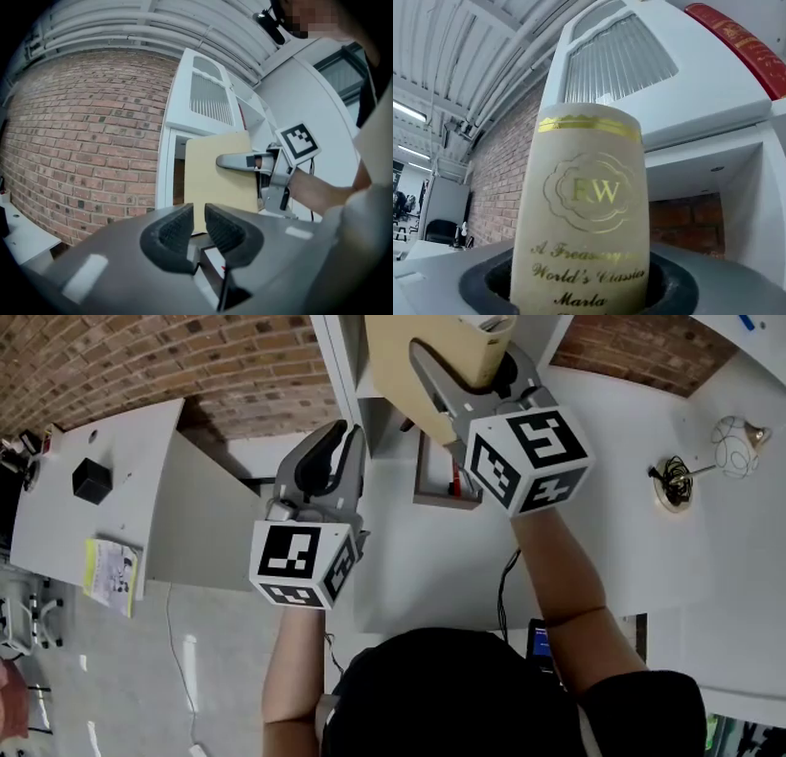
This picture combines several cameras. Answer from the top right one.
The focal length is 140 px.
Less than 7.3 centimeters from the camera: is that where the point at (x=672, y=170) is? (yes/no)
No.
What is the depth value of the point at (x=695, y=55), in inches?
4.5 inches.
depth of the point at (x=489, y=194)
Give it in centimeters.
119.4 centimeters.
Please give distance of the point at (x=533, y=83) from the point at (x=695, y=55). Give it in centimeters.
175.6 centimeters.
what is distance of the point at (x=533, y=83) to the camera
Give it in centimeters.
150.4 centimeters.
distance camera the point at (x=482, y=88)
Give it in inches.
55.0 inches.
